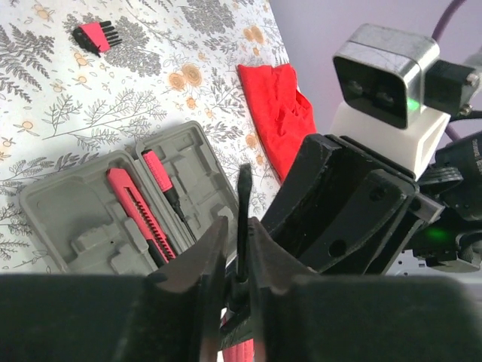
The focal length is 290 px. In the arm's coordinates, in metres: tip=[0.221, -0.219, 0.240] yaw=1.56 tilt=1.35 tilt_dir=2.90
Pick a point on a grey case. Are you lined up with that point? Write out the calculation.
Grey case: at (74, 213)
Spot straight below the gripper: (78, 258)
Offset right in the picture ≈ -0.010 m
Offset up in the picture ≈ 0.046 m
Picture right, in the arm's axes = (cos(yaw), sin(yaw)) = (cos(1.56), sin(1.56)) = (0.011, 1.000)
Picture up, in the arm's axes = (-sin(yaw), cos(yaw)) = (-1.000, 0.011)
Move = offset right × picture right + offset up × picture up = -0.010 × (0.011, 1.000) + 0.046 × (-1.000, 0.011) = (-0.046, -0.009) m
Goal = tip + move = (0.221, -0.219) + (-0.046, -0.009) = (0.175, -0.228) m
Distance to move = √((-0.046)² + (-0.009)²) = 0.047 m
Lined up (within 0.02 m)? 0.047 ≥ 0.02, so no
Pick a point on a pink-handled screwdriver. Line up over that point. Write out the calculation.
Pink-handled screwdriver: at (153, 161)
Spot straight below the gripper: (78, 258)
Offset right in the picture ≈ 0.059 m
Offset up in the picture ≈ 0.122 m
Picture right, in the arm's axes = (cos(yaw), sin(yaw)) = (cos(1.56), sin(1.56)) = (0.011, 1.000)
Picture up, in the arm's axes = (-sin(yaw), cos(yaw)) = (-1.000, 0.011)
Move = offset right × picture right + offset up × picture up = 0.059 × (0.011, 1.000) + 0.122 × (-1.000, 0.011) = (-0.121, 0.060) m
Goal = tip + move = (0.221, -0.219) + (-0.121, 0.060) = (0.100, -0.159) m
Distance to move = √((-0.121)² + 0.060²) = 0.135 m
Already lined up (within 0.02 m)? 0.135 ≥ 0.02, so no
